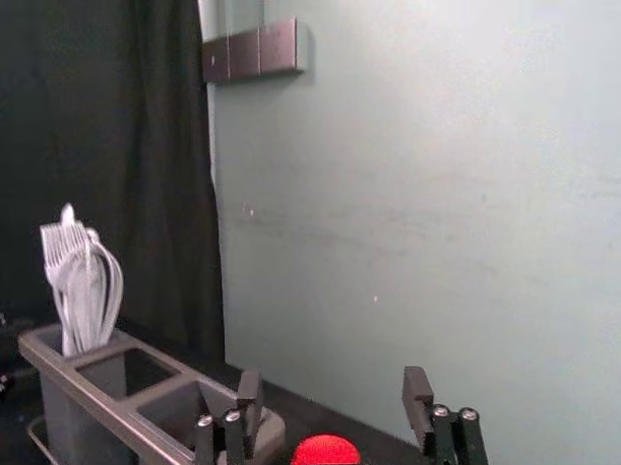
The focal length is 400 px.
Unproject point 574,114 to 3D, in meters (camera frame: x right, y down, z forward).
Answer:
(0.358, -0.161, 0.544)

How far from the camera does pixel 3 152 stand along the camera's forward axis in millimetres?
731

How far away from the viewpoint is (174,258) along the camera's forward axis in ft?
3.15

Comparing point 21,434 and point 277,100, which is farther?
point 277,100

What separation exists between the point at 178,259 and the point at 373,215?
49.7cm

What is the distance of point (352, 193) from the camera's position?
759 mm

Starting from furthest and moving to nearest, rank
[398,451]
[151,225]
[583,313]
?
1. [151,225]
2. [583,313]
3. [398,451]

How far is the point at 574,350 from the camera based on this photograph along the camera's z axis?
58.4 cm

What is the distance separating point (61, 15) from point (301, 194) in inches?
22.40

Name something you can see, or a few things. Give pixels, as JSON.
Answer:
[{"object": "cap", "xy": [326, 452]}]

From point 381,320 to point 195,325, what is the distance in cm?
48.0

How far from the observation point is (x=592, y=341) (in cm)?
57.0

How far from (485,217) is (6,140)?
0.86 meters

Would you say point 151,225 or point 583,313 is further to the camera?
point 151,225

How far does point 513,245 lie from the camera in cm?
61.1

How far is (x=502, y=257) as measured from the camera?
62.2cm

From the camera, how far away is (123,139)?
85.4cm

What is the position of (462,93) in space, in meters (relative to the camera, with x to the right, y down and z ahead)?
(0.236, -0.215, 0.621)
